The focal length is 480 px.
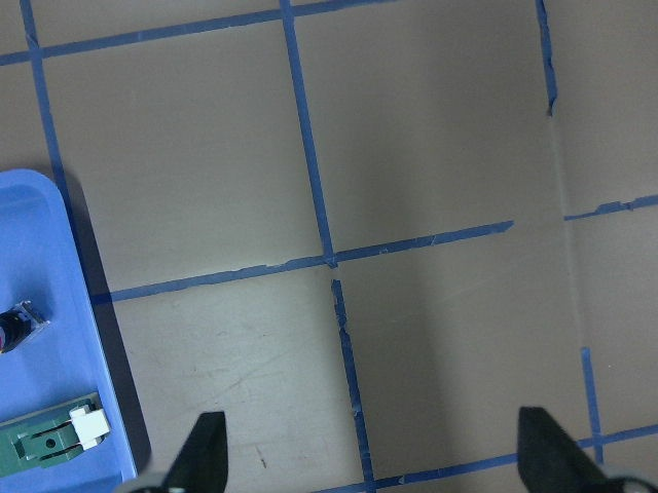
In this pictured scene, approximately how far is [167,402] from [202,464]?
0.400 meters

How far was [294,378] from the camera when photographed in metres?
0.479

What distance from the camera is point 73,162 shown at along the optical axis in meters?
0.433

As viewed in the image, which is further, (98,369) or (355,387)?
(355,387)

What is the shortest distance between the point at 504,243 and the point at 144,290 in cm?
34.9

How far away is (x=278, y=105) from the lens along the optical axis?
0.434m

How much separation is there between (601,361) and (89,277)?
516 mm

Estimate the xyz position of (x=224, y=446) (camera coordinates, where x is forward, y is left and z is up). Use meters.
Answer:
(0.139, 0.033, -0.058)

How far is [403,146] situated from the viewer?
17.61 inches

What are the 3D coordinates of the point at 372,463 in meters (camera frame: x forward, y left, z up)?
(0.501, -0.037, -0.228)

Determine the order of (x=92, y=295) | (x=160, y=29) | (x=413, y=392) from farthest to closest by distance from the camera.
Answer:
1. (x=413, y=392)
2. (x=92, y=295)
3. (x=160, y=29)

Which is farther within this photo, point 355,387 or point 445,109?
point 355,387

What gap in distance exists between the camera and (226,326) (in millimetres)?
467

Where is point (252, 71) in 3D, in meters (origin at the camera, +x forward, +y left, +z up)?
(0.428, 0.076, 0.155)

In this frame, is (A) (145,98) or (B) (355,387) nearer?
(A) (145,98)

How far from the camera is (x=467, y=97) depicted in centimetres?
44.3

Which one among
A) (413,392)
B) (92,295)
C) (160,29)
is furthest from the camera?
(413,392)

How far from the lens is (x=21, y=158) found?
0.430 m

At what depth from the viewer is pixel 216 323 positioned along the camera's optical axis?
1.528 feet

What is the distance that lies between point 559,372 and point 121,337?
0.440 meters

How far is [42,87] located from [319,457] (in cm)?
43.7

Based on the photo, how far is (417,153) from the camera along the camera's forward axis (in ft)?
1.473

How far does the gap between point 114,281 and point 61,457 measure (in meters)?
0.157
